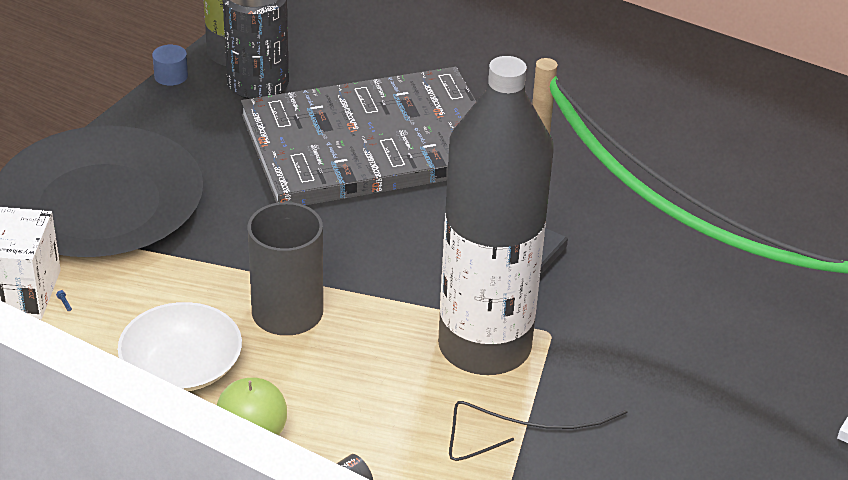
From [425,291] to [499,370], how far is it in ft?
0.426

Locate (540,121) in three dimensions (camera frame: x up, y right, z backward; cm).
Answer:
(9.8, 9.7, -135.2)

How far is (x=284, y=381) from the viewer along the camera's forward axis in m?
1.471

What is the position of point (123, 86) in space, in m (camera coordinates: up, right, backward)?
(0.305, -0.597, -3.234)

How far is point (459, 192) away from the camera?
4.485 feet

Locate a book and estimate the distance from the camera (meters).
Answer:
[357,135], 1.723 meters

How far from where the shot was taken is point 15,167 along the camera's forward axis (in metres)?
1.663

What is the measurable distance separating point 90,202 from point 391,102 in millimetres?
345

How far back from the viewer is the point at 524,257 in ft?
4.602

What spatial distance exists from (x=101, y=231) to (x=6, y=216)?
0.120m

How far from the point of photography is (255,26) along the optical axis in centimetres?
172.9

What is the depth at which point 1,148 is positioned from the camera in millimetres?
3069

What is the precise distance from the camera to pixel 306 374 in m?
1.479

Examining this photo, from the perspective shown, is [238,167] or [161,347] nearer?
[161,347]

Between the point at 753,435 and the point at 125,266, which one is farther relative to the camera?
the point at 125,266

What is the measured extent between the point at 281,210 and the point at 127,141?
0.284 meters

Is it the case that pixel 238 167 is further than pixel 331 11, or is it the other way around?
pixel 331 11

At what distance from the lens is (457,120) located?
175.0 centimetres
